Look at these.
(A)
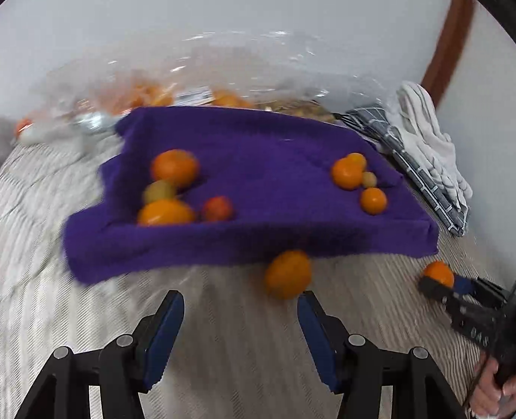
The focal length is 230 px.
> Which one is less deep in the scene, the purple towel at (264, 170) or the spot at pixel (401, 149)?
The purple towel at (264, 170).
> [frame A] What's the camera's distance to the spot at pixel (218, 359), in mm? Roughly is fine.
Approximately 120 mm.
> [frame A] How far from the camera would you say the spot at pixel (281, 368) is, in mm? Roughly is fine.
Around 123 mm.
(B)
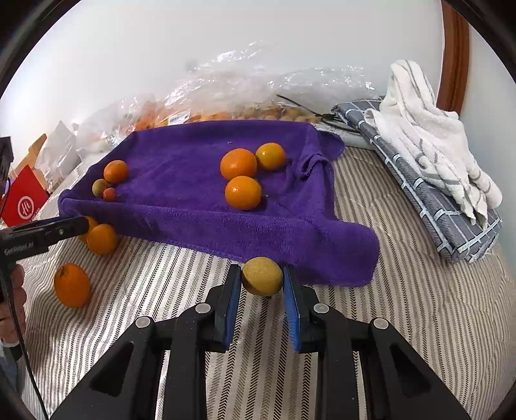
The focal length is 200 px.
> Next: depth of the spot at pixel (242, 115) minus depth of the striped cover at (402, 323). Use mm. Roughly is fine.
Roughly 226 mm farther from the camera.
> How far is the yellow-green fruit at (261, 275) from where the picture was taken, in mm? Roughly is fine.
I'd say 107 mm.
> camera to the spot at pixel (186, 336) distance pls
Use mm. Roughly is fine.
60 mm, roughly.
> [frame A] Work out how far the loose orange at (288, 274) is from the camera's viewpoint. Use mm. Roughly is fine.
It's roughly 148 mm from the lens.
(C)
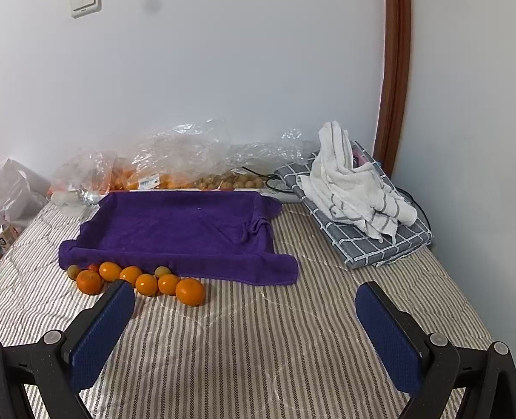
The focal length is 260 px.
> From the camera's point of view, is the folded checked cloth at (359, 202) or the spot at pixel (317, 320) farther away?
The folded checked cloth at (359, 202).
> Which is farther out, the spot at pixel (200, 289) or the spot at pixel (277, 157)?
The spot at pixel (277, 157) is deeper.
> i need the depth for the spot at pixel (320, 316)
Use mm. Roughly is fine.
331 mm or so.
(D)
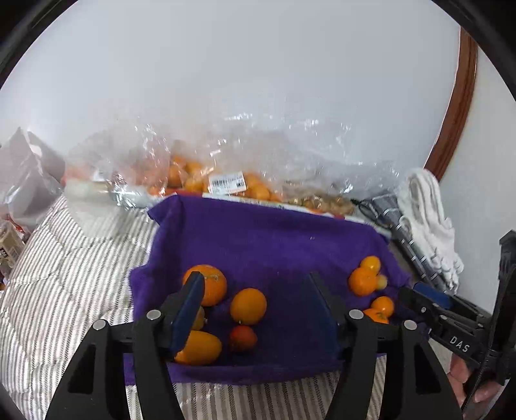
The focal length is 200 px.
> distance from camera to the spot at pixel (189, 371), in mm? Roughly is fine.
It's 100 mm away.
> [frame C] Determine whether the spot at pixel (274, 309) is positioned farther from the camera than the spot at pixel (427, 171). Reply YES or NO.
NO
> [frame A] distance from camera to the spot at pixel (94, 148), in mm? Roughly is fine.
It's roughly 235 mm from the lens.
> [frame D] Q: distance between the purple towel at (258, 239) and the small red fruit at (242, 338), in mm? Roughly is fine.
Close to 142 mm.
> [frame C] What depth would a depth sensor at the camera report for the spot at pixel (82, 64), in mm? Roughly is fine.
That's 490 mm.
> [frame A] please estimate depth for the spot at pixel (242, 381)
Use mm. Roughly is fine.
About 112 mm from the camera.
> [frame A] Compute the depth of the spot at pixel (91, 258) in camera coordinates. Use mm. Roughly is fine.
About 118 mm.
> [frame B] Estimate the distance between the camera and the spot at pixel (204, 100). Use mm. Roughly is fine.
About 344 mm from the camera.
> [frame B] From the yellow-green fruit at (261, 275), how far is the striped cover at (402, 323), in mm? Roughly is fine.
It comes to 115 mm.
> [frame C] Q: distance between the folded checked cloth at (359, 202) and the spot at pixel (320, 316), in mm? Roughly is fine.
It's about 218 mm.
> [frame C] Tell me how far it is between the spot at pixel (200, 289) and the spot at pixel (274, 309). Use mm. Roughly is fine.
Approximately 104 mm.
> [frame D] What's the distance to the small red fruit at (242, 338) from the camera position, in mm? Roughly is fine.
Roughly 143 mm from the viewpoint.
